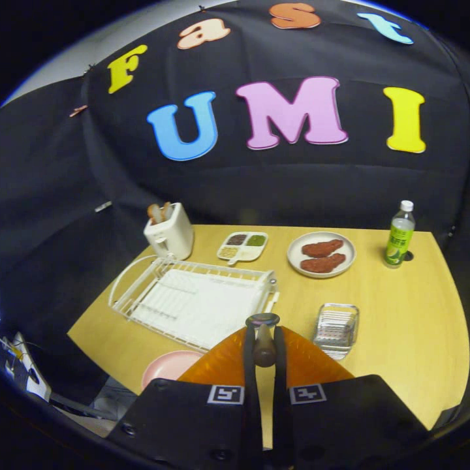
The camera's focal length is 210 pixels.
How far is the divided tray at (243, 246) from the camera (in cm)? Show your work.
Real size ≈ 16.2 cm
Edge pixels: (219, 248), (264, 248)
Size in the image = 264 - 219 = 45 px
Distance = focal length * real size / size in the image = 210 * 16.2 / 45 = 75.6 cm
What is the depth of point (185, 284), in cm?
60.5
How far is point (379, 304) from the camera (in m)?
0.448
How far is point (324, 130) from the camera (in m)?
0.626
